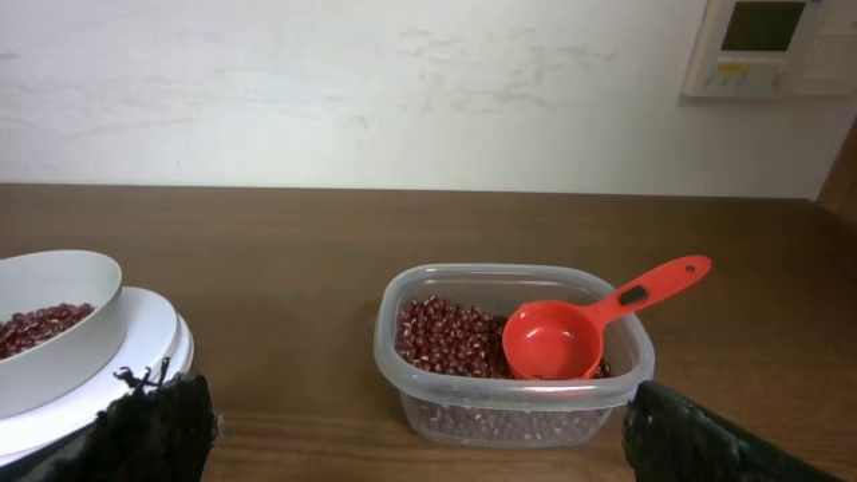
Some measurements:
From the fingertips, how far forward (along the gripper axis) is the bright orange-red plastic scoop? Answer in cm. 16.6cm.
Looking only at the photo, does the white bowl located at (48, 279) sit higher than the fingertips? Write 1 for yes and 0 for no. 1.
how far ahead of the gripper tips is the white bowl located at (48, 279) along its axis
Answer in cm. 19.5cm.
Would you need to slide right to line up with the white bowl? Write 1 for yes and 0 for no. 0
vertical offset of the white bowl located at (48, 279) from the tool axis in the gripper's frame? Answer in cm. Down 8.3cm.
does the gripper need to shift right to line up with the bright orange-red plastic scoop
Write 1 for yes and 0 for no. 1
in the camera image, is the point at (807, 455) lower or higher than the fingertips Lower.
